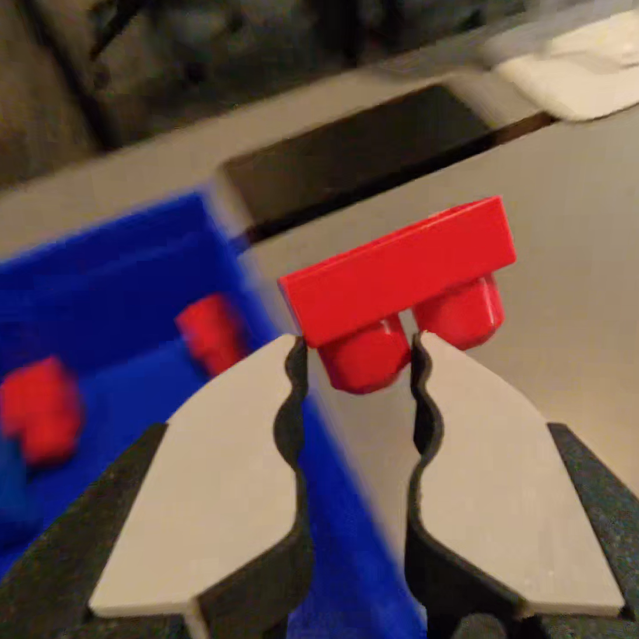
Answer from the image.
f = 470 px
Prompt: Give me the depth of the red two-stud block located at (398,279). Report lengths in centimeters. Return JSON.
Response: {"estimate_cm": 12.1}

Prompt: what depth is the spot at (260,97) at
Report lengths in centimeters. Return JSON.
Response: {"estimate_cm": 199.9}

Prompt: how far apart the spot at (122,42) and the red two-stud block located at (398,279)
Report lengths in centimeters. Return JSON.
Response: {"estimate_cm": 263.2}

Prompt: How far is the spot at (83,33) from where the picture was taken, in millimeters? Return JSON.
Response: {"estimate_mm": 2424}

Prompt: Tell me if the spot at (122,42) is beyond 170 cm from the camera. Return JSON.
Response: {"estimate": true}

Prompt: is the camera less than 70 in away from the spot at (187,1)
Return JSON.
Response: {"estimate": false}

